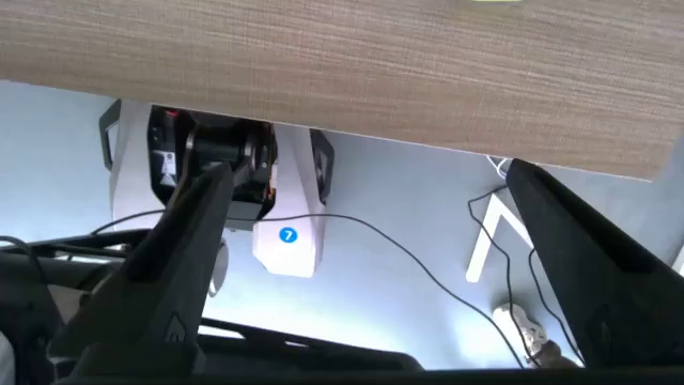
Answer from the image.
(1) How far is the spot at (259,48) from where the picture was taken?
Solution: ~28.9 centimetres
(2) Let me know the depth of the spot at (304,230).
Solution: ~102.2 centimetres
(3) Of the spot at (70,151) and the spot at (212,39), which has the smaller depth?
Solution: the spot at (212,39)
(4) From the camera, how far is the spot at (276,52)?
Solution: ~29.1 centimetres
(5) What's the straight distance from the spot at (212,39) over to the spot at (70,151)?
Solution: ~115.0 centimetres
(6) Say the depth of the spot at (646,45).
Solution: ~28.7 centimetres
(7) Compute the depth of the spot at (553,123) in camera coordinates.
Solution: ~31.6 centimetres
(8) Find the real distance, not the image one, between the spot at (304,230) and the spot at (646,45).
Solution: ~85.2 centimetres
